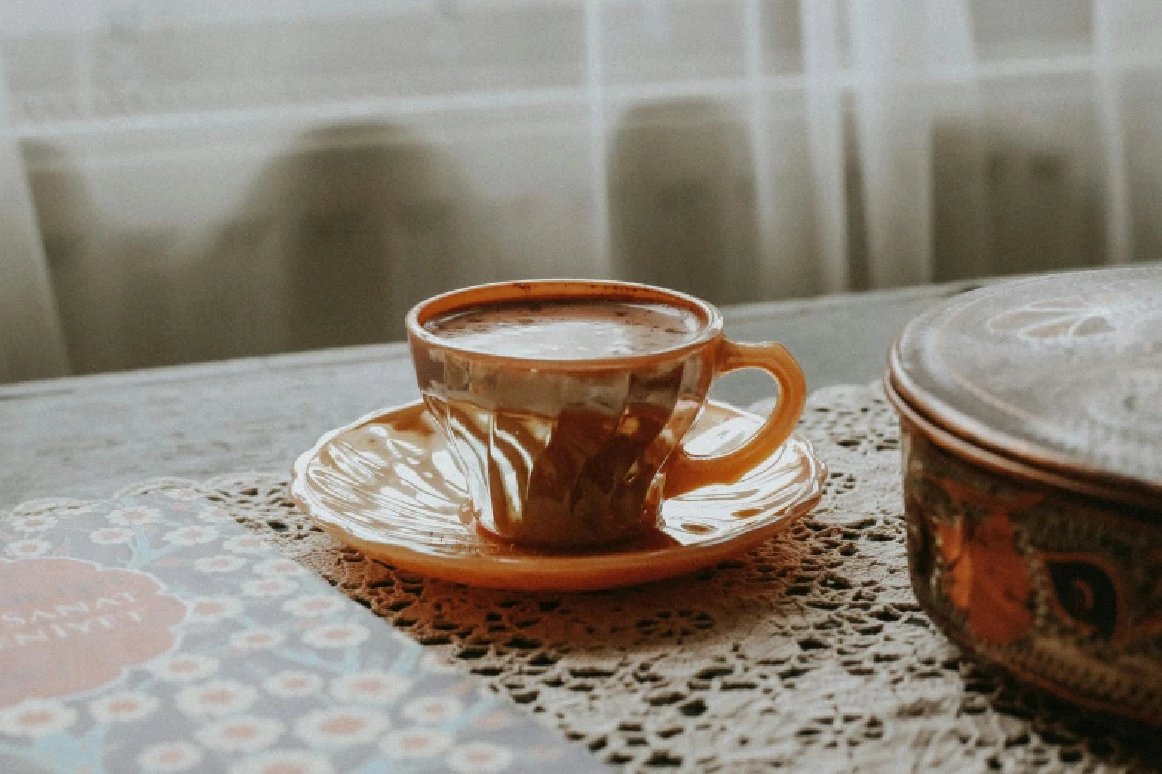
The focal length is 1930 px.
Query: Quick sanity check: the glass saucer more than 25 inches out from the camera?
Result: no
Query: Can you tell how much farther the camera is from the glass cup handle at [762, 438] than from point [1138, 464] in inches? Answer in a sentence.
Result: Relative to point [1138, 464], the glass cup handle at [762, 438] is further back by 4.9 inches.
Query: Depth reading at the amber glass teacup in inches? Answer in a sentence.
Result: Seen from the camera, the amber glass teacup lies at a depth of 18.3 inches.
